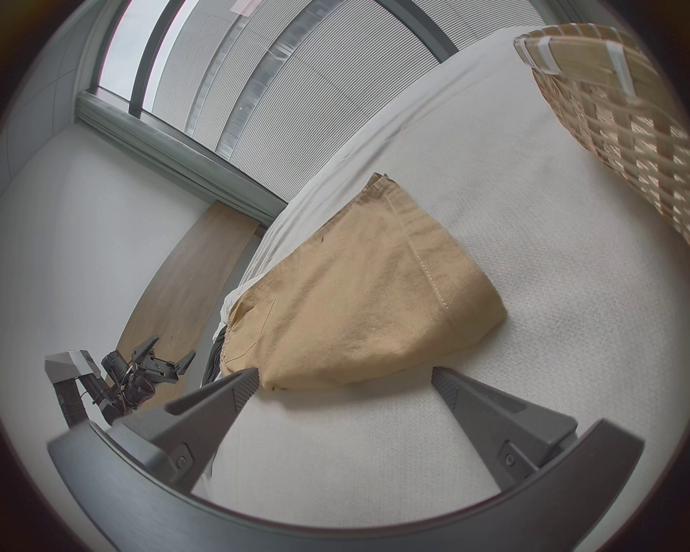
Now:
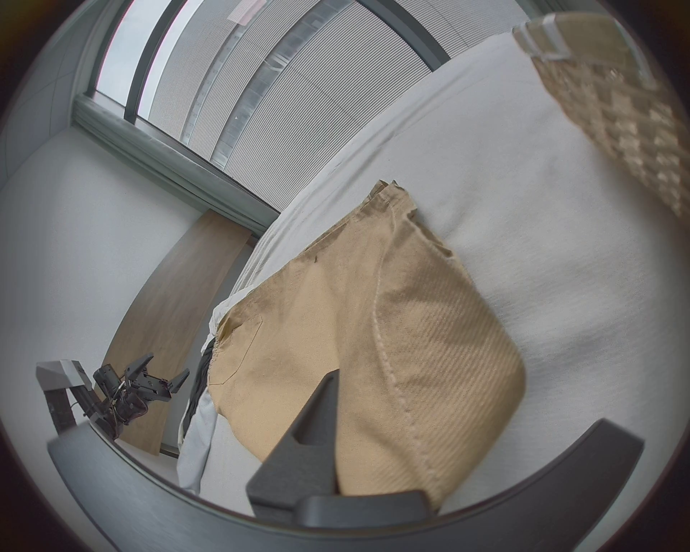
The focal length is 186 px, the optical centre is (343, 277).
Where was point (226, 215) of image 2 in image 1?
[233, 205]
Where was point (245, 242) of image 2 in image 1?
[253, 232]
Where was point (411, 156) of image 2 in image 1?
[419, 150]
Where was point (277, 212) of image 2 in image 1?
[285, 203]
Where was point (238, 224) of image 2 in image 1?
[246, 215]
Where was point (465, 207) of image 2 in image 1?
[466, 200]
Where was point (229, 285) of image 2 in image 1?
[239, 274]
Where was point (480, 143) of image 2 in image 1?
[483, 141]
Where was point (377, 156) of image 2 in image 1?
[385, 148]
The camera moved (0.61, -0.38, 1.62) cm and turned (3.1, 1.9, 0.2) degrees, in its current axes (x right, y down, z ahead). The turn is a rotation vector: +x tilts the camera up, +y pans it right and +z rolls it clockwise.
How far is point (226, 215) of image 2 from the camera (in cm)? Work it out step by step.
Same point in image 1: (233, 205)
Lens distortion: too large to triangulate
Estimated depth ≈ 117.7 cm
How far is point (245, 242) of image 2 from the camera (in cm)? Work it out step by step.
Same point in image 1: (253, 232)
Lens distortion: too large to triangulate
Estimated depth ≈ 127.6 cm
